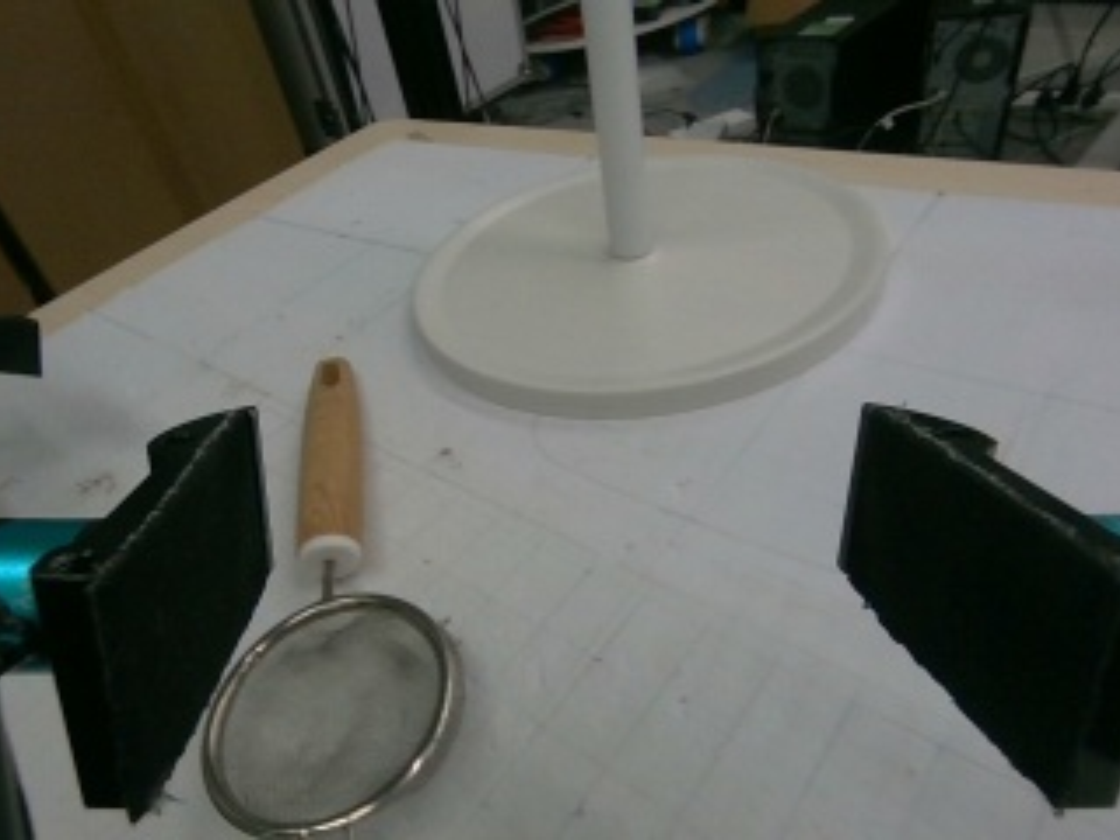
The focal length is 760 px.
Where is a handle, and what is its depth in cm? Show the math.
Pixel: (330, 530)
Opposite edges: (302, 467), (362, 467)
Apparent size = 362 − 302 = 60 px
Actual size ≈ 2.1 cm
Distance = focal length × actual size / apparent size = 760 × 2.1 / 60 = 26.6 cm
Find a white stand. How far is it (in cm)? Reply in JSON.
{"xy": [586, 323], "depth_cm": 31.3}
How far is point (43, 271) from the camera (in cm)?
172.2
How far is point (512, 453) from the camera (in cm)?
28.0
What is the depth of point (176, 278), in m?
0.480
